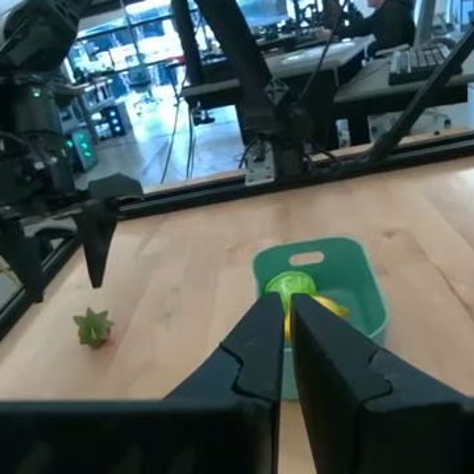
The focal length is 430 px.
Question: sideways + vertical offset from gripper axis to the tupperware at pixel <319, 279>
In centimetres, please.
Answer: Move the gripper 5.8 centimetres right and 12.7 centimetres down.

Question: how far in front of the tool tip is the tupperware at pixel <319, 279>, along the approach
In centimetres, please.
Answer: Around 29.2 centimetres forward.

